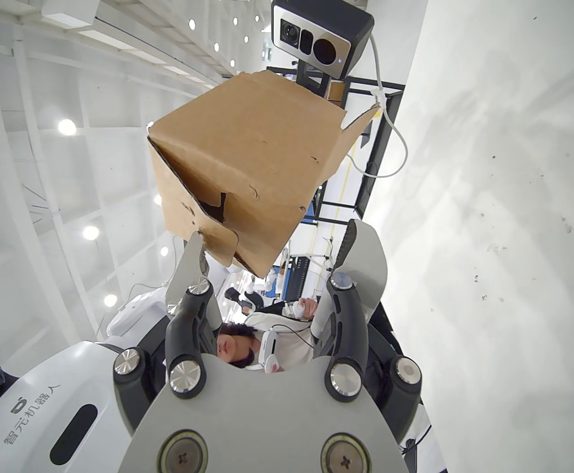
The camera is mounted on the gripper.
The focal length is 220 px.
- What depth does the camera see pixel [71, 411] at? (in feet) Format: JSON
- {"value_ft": 0.8}
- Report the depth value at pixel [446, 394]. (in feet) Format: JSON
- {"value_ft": 0.7}
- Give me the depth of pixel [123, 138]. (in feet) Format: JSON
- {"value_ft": 10.8}
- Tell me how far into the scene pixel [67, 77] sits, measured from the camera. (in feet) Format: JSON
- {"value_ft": 8.0}
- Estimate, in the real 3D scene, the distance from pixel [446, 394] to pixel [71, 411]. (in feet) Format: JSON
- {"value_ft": 1.4}
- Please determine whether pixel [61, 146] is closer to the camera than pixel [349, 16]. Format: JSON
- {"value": false}
